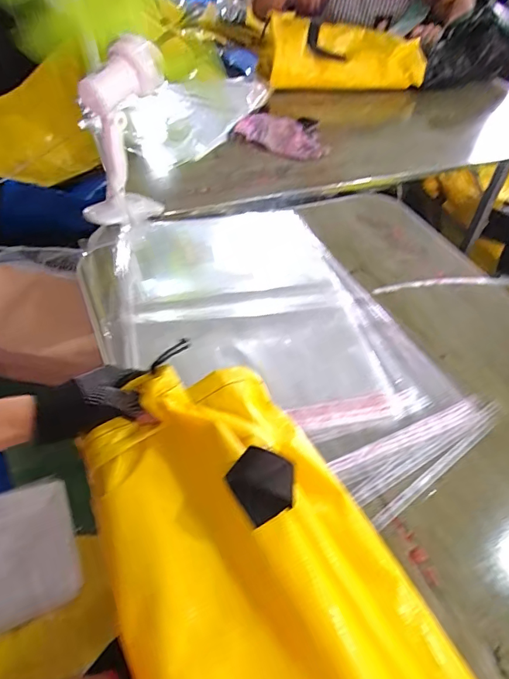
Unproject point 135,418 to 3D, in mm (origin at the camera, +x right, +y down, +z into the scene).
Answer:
(-113, 75, 433)

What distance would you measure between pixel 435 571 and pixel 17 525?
0.75 meters

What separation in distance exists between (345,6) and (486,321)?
1.22 meters

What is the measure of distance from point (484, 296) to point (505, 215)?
0.83 meters

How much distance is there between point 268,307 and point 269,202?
12.12 inches

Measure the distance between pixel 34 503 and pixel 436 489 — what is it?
29.56 inches

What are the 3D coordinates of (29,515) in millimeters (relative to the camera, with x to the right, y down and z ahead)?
(-426, 333, 867)

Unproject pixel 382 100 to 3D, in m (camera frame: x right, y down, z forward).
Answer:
(0.348, -0.647, 1.239)

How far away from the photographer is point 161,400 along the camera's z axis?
420mm

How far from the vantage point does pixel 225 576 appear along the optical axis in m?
0.35

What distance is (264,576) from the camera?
34.1 centimetres

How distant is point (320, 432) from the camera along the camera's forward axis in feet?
1.69

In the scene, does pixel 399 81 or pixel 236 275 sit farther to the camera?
pixel 399 81

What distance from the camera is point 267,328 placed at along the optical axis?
617 millimetres

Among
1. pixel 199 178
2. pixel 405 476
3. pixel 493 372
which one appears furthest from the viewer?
pixel 199 178

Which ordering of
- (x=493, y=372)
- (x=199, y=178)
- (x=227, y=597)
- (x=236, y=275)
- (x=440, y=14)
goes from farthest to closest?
1. (x=440, y=14)
2. (x=199, y=178)
3. (x=236, y=275)
4. (x=493, y=372)
5. (x=227, y=597)

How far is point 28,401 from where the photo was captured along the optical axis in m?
0.42

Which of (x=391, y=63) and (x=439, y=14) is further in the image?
(x=439, y=14)

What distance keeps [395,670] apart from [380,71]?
1298 mm

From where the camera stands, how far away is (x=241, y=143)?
3.385ft

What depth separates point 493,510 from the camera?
1.546 feet

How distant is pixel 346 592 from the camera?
354 millimetres

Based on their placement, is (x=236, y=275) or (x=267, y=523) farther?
(x=236, y=275)
